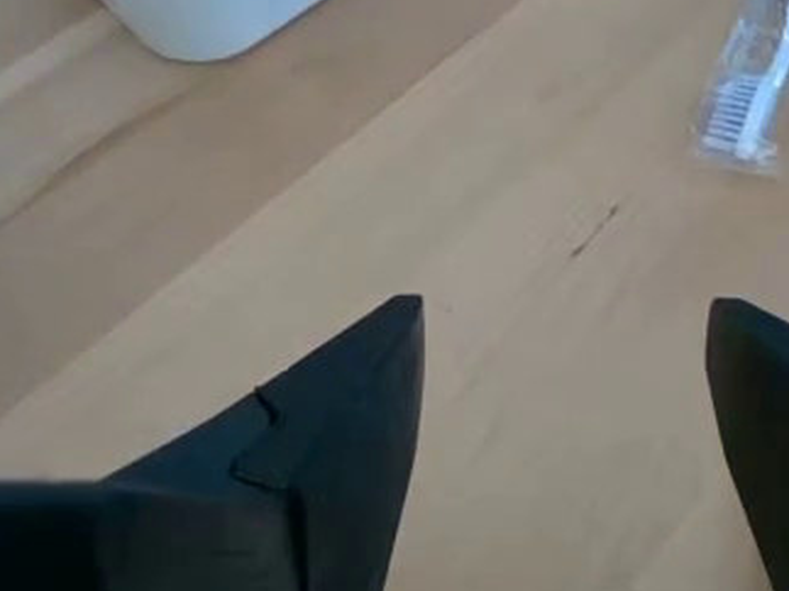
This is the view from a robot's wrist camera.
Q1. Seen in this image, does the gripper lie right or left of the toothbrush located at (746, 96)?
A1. left

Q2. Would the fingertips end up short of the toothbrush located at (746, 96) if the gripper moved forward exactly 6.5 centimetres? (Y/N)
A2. Y

